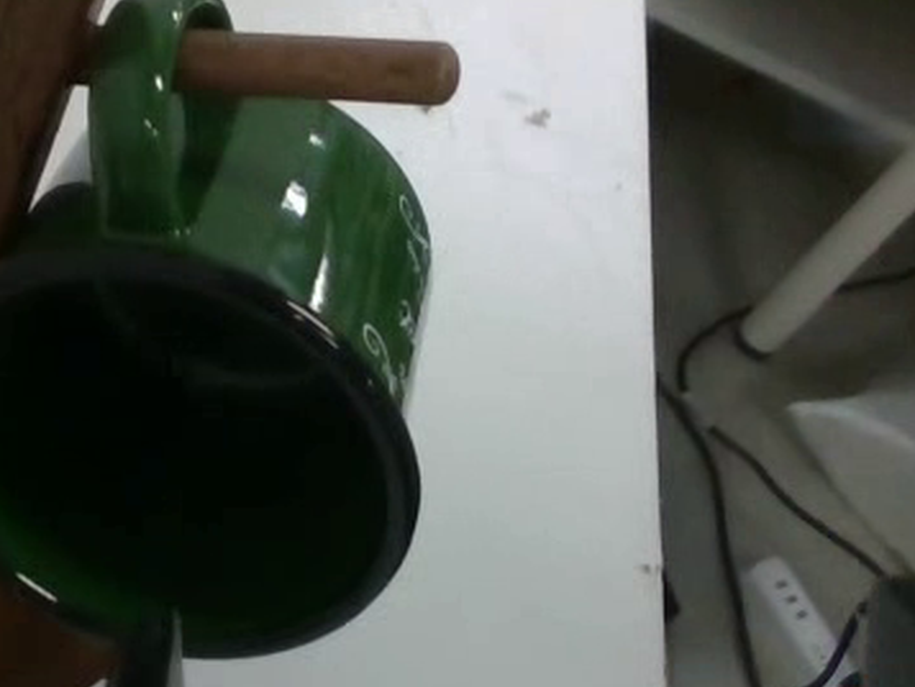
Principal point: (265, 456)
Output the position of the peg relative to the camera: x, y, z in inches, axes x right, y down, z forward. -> (0.3, -2.5, 9.8)
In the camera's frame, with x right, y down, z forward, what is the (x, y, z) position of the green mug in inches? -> (-0.6, 0.1, 13.4)
